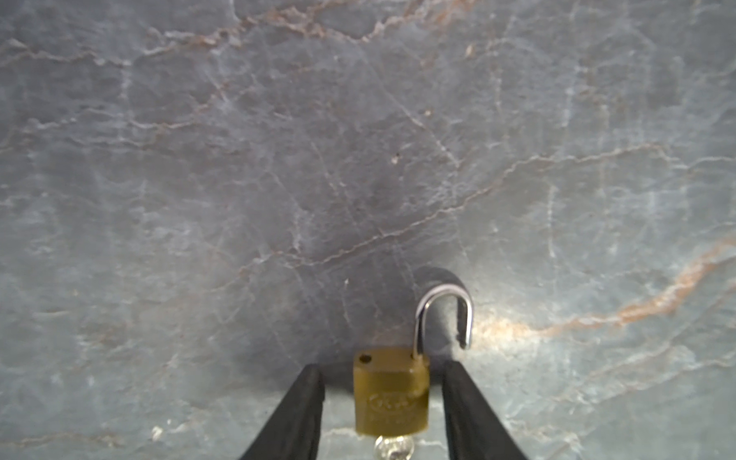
Measured from the camera, the brass padlock at (391, 396) is 90 millimetres away.
The depth of the spot at pixel (641, 191) is 82 millimetres.
The tabletop at (362, 151) has a depth from the camera of 82 millimetres.
The tabletop at (362, 151) lies at a distance from the brass padlock at (391, 396) of about 73 millimetres.
The Euclidean distance from the spot at pixel (175, 189) to the spot at pixel (357, 303) measures 66 millimetres.
